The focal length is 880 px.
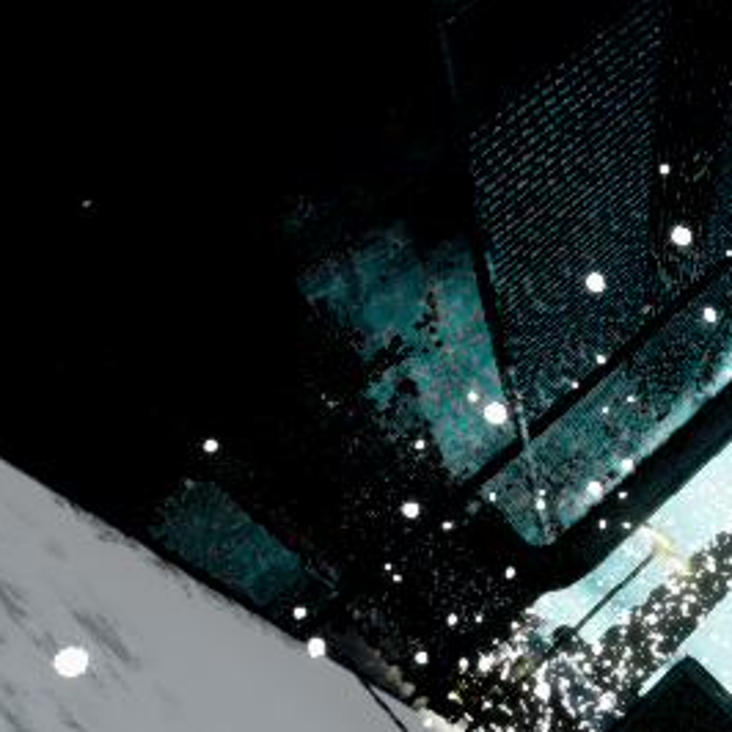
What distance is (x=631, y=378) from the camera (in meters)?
16.6

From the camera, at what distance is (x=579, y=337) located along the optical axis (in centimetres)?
1393

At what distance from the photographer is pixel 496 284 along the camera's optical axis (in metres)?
10.8

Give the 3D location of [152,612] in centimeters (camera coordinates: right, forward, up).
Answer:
(-172, 769, -209)

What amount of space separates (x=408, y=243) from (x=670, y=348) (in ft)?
29.8

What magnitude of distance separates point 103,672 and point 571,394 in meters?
11.0

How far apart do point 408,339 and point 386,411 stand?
3.89 feet

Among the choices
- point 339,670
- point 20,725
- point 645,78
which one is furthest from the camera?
point 339,670

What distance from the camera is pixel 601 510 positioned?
16.8m

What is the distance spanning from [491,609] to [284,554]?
9.90m

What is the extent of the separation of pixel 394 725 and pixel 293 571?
4634mm

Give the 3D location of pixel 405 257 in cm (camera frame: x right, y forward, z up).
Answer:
(51, 989, 111)

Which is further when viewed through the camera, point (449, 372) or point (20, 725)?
point (449, 372)

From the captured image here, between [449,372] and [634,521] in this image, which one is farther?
[634,521]

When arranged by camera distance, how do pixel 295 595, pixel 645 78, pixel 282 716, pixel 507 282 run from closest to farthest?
pixel 282 716 → pixel 645 78 → pixel 507 282 → pixel 295 595

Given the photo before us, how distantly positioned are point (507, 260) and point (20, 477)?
237 inches

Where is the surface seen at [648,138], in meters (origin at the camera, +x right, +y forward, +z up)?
(3.66, 11.43, 2.88)

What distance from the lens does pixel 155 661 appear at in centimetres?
649

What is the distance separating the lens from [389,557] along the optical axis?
14.5 m

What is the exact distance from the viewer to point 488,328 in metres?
12.0

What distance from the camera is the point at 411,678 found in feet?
66.1

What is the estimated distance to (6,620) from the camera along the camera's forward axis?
4926 millimetres
